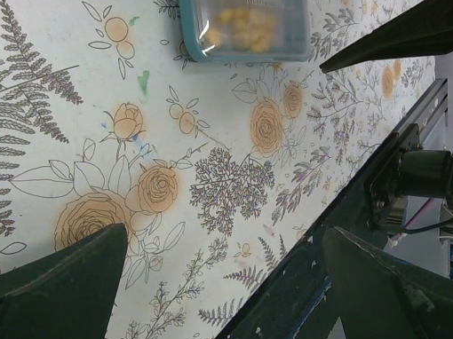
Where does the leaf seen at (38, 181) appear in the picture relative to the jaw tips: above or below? Above.
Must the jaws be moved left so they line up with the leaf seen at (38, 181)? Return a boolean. true
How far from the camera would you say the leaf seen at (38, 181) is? About 14.7 centimetres.
